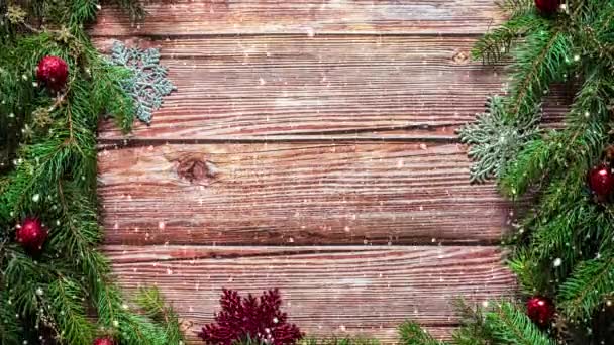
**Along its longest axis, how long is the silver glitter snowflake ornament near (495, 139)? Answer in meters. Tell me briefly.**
Approximately 0.10 meters.

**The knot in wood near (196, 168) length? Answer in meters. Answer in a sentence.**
I'd put the knot in wood near (196, 168) at 0.04 meters.

